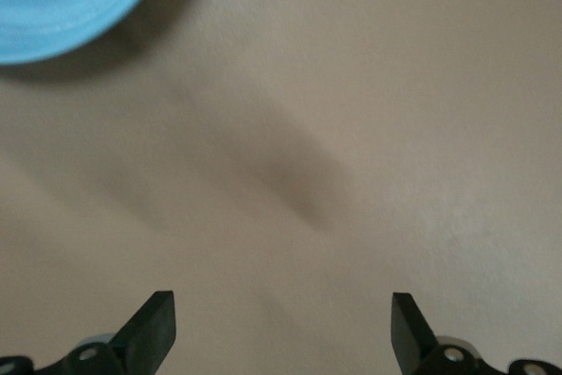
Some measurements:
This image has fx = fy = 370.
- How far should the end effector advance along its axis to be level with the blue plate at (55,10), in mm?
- 34 mm
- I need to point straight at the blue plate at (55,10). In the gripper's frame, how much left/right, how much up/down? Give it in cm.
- 11.8 cm to the left and 14.3 cm up
